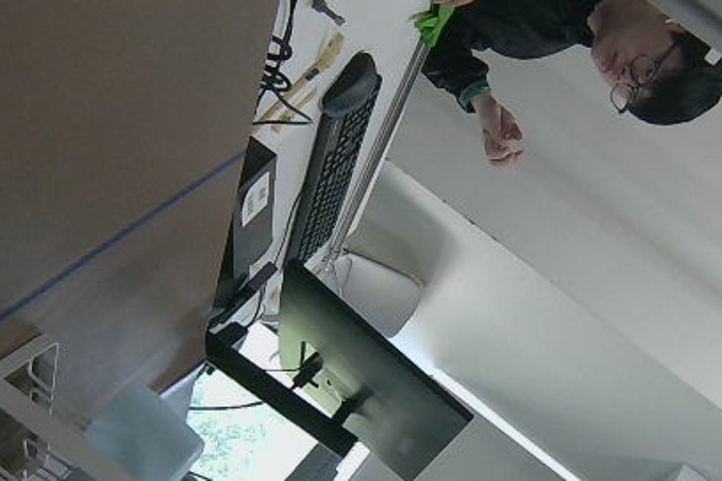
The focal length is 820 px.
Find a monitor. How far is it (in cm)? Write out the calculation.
Pixel: (356, 377)
Edges: (278, 308), (440, 450)
Size in the image = √((440 − 278)² + (450 − 308)²) = 215 px
Actual size ≈ 31.6 cm
Distance from the camera = focal length × actual size ÷ size in the image = 820 × 31.6 ÷ 215 = 120.5 cm
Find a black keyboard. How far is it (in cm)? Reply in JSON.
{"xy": [349, 99], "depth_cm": 120.8}
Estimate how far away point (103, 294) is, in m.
0.751
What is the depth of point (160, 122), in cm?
64.2
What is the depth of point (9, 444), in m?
0.776
